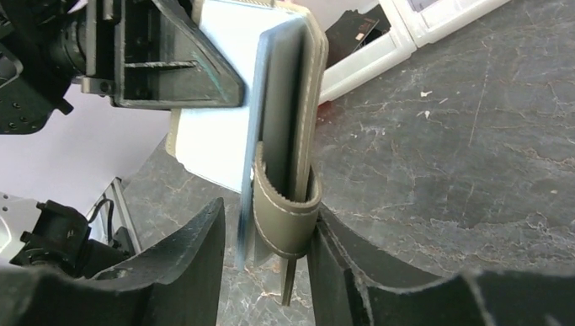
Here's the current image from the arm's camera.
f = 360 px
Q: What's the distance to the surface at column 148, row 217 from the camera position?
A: roughly 584mm
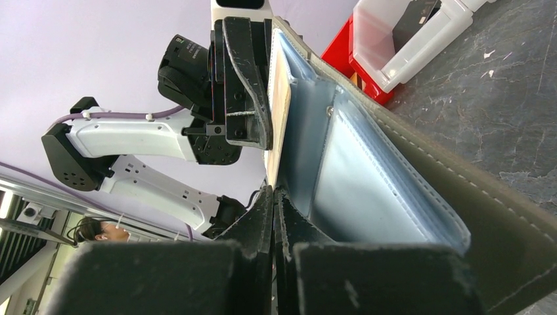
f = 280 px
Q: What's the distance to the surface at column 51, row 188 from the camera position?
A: roughly 785mm
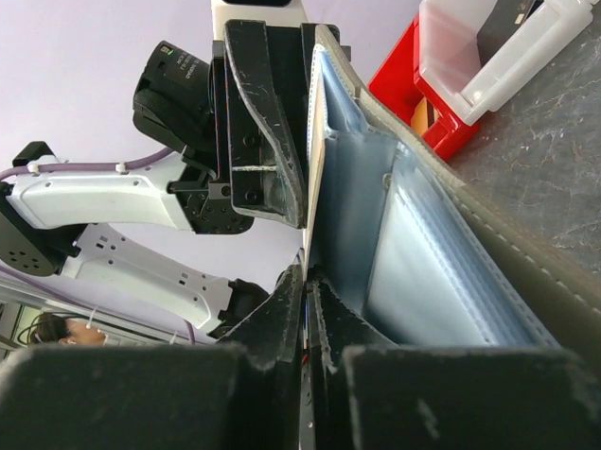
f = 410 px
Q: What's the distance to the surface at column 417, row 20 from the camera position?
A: roughly 447mm
